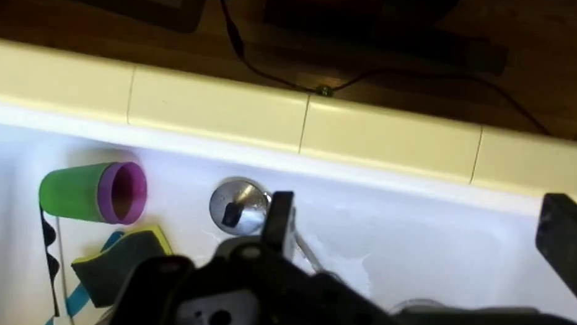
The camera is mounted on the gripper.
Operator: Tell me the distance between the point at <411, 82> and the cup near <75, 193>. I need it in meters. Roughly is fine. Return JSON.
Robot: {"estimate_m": 1.03}
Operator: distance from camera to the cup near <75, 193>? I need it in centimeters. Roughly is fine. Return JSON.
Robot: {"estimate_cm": 59}
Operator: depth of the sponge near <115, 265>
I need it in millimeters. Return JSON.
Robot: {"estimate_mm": 627}
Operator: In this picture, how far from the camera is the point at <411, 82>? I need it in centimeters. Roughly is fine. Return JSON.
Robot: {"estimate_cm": 134}
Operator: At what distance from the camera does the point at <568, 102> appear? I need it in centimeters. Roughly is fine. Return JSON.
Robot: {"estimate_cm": 129}
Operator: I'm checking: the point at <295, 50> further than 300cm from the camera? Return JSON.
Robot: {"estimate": false}
